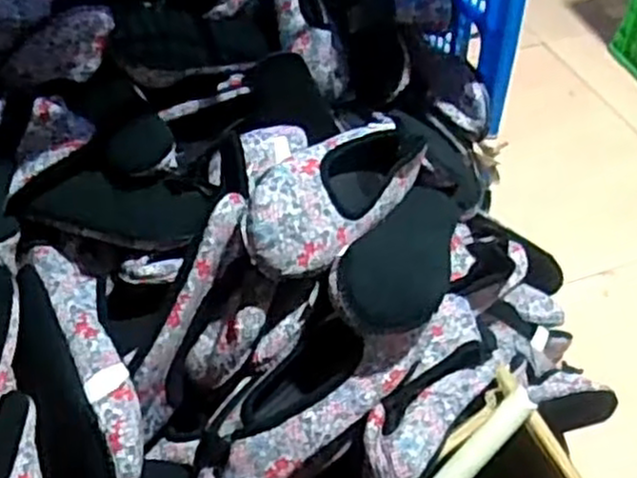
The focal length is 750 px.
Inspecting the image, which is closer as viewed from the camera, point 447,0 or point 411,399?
point 411,399

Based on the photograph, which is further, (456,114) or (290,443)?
(456,114)

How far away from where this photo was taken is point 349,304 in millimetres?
620

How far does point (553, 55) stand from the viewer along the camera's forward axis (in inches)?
67.47

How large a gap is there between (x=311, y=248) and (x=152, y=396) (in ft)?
0.650

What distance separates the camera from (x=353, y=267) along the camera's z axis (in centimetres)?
64.1

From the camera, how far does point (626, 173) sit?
1.479m

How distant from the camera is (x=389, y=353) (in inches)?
25.87

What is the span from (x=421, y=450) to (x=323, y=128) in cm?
40.2

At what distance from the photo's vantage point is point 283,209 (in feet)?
2.095

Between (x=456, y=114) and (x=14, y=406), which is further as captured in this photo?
(x=456, y=114)

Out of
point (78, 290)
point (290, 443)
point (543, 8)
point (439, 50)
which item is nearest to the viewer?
point (290, 443)

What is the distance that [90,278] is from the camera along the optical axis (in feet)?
2.360

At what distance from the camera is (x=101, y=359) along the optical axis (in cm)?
61.4

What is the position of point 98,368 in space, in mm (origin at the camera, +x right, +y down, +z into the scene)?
(-180, 106, 604)

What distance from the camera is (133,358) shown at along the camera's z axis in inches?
25.05

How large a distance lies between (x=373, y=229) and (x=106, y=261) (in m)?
0.276

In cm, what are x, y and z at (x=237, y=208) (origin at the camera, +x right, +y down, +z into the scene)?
(-7.2, -2.7, 66.1)

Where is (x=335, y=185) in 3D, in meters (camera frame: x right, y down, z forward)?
(0.016, -0.050, 0.703)

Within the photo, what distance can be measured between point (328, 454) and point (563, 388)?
31.1 centimetres

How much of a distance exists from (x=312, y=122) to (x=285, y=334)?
0.288 metres

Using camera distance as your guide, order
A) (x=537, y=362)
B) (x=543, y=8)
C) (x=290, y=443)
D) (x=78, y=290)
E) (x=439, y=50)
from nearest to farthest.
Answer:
(x=290, y=443) → (x=78, y=290) → (x=537, y=362) → (x=439, y=50) → (x=543, y=8)

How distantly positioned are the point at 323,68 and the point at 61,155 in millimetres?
345
